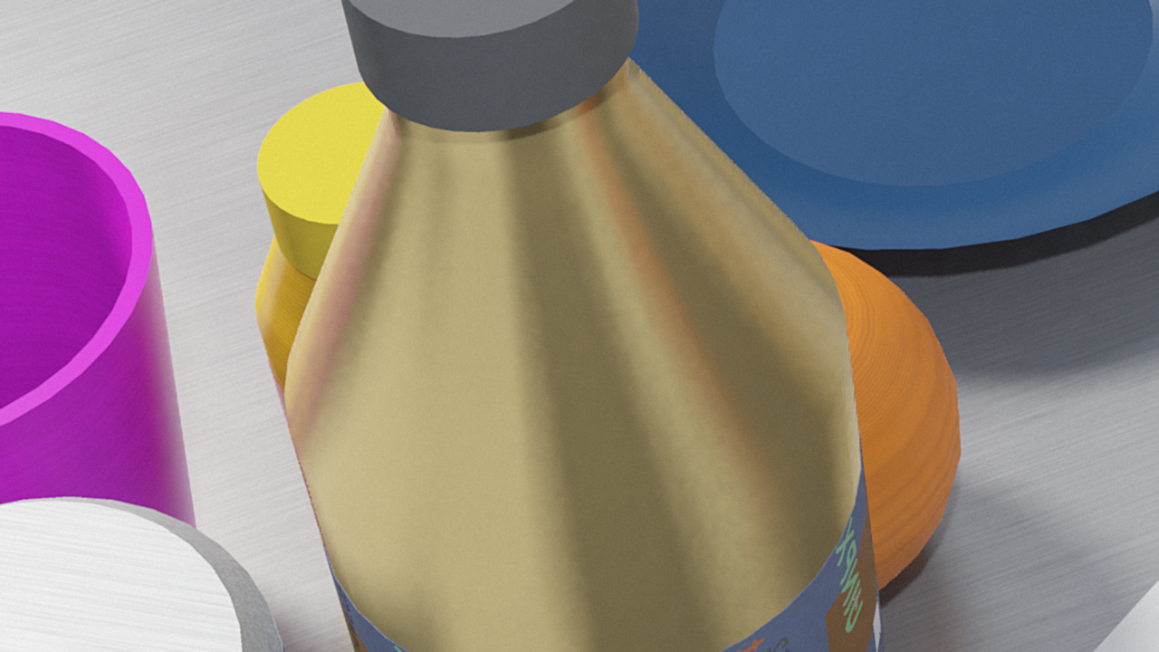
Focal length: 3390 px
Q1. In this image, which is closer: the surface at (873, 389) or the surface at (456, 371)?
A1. The surface at (456, 371).

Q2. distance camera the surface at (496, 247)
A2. Approx. 35.5cm.

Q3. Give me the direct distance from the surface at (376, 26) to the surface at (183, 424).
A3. Approx. 26.0cm.

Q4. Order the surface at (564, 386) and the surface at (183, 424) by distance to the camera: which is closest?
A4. The surface at (564, 386).

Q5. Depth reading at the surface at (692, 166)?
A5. Approx. 36.5cm.

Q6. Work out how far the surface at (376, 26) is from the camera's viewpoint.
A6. Approx. 33.9cm.

